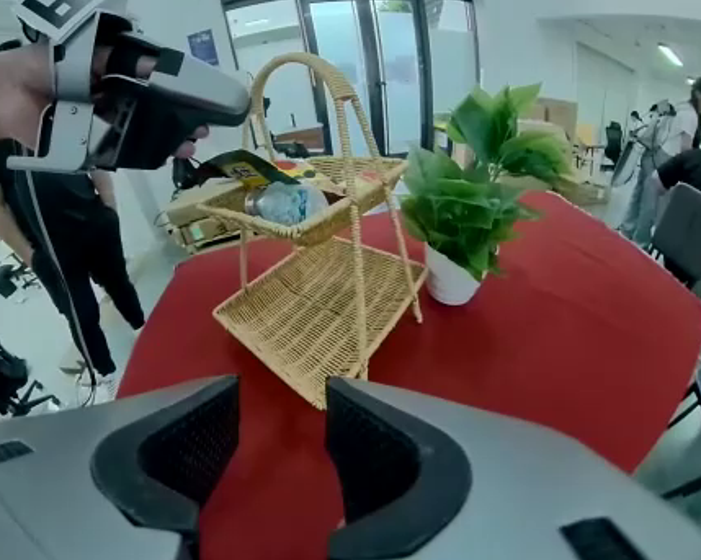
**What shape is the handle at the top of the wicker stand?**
A curved arch

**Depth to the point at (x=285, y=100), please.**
8.4 feet.

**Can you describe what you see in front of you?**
A two-tier wicker basket holding a plastic bottle and some packages stands on a red-covered table beside a leafy green plant in a white pot, with another gripper device reaching in from the left and people in the background.

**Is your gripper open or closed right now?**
Open

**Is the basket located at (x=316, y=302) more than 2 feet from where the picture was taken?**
No.

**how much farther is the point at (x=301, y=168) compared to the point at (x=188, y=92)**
0.5 feet.

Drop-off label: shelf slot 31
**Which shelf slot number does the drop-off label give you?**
Slot 31

